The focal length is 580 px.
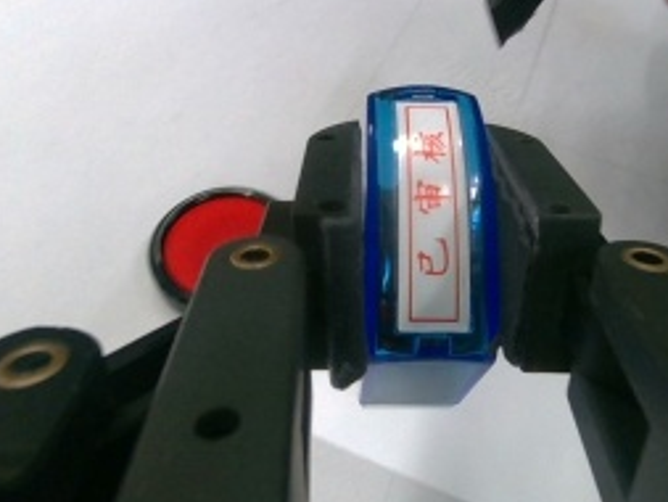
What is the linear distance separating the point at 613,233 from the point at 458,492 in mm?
161

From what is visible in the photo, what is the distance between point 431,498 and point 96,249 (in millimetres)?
183

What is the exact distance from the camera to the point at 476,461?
22.6 cm

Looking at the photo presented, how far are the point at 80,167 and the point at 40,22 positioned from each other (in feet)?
0.429

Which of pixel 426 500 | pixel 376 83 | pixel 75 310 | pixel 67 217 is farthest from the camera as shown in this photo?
pixel 376 83

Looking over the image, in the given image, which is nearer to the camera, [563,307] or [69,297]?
[563,307]

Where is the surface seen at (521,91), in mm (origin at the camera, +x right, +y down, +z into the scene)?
(121, -103, 355)

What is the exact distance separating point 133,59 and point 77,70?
3.1cm

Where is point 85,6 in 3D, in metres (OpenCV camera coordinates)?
(-0.160, -0.159, 0.378)

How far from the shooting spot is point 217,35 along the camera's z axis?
36.8 centimetres

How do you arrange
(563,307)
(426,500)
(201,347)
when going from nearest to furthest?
(201,347), (563,307), (426,500)

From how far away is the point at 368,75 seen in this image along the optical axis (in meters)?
0.354

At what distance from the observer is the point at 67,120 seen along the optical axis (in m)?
0.320

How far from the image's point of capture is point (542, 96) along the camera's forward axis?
35.3cm

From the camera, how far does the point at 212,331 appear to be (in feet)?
0.218

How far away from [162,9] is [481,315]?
0.364 m

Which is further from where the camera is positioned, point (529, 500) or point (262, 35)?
point (262, 35)

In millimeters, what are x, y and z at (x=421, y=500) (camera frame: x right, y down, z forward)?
(33, 94, 217)

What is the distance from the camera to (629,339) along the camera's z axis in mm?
66

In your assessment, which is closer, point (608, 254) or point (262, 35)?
point (608, 254)

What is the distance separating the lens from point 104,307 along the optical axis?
258mm

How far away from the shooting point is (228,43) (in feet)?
1.196

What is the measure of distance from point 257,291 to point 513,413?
19.5 cm
